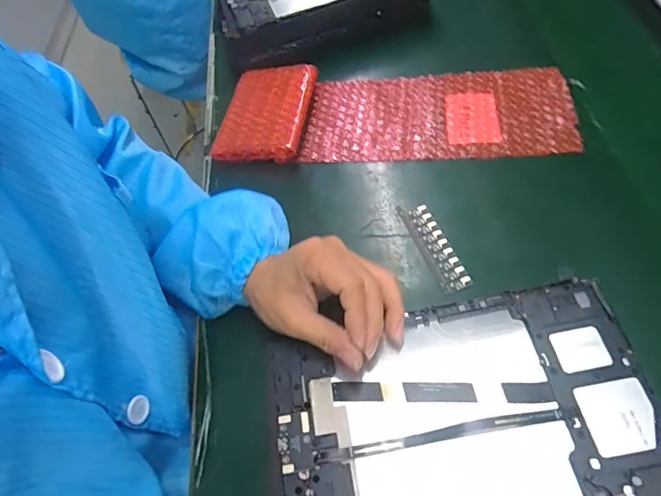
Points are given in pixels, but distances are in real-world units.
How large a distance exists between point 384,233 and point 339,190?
65 mm

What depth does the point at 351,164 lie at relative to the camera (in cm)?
46.2

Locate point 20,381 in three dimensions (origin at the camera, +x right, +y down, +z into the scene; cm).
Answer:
(-14.6, 6.3, 22.2)

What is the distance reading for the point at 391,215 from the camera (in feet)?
1.395

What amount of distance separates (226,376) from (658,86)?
1.695ft

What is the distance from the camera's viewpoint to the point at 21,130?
0.818 ft

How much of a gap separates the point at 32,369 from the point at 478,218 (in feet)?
1.096

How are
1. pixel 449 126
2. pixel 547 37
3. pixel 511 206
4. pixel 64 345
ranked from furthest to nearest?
pixel 547 37
pixel 449 126
pixel 511 206
pixel 64 345

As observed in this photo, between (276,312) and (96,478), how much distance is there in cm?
14.9

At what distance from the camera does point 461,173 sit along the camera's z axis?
0.436 meters

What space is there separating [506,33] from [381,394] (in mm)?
451

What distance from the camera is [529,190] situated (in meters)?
0.409

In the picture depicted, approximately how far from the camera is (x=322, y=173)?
1.510 ft

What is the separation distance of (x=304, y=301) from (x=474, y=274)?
0.457 feet

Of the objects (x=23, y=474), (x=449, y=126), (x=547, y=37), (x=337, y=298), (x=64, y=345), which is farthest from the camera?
(x=547, y=37)

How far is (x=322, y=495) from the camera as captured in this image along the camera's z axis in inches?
11.46

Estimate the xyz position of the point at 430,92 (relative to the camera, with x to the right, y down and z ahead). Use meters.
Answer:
(0.105, -0.164, 0.495)

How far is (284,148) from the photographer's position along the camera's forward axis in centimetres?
46.1

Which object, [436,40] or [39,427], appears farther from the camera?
[436,40]

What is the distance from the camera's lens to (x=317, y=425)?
31.2cm

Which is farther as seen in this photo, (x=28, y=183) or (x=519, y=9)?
(x=519, y=9)

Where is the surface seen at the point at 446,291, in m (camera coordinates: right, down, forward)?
(0.093, 0.035, 0.376)

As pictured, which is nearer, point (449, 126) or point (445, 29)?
point (449, 126)
